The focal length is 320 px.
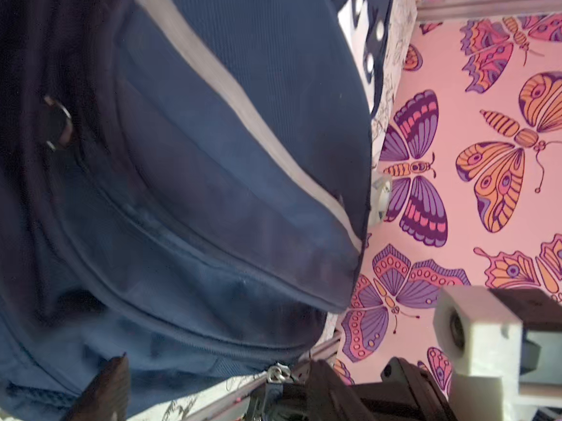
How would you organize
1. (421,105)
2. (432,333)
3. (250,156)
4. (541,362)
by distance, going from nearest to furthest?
1. (250,156)
2. (541,362)
3. (432,333)
4. (421,105)

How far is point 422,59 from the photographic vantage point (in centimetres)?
82.8

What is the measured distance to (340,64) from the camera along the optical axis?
21.6 cm

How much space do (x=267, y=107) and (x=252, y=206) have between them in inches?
1.89

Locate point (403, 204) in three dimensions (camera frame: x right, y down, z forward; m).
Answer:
(0.267, -0.016, 0.810)

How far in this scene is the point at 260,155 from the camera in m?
0.140

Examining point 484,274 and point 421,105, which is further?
point 421,105

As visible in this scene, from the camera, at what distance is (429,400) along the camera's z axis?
0.219 metres

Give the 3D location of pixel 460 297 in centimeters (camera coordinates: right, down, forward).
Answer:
(8.4, 3.9, 18.0)

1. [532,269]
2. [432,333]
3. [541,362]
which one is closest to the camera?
[541,362]

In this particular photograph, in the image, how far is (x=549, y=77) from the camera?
727 mm

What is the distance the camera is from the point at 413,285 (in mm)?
784

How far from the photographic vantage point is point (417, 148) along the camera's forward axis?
81.2 cm

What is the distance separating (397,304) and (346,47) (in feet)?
2.209

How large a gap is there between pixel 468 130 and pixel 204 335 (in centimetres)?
78.8

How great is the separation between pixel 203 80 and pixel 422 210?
0.758 metres

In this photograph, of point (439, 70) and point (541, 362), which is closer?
point (541, 362)

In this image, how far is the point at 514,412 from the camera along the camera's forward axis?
0.167m

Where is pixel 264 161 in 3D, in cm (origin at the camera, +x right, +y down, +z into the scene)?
(-0.8, -2.0, 14.3)

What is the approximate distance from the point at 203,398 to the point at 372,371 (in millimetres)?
538

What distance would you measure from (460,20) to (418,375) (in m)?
0.812

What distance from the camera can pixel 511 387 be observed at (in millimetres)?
165

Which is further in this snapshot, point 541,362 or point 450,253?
point 450,253
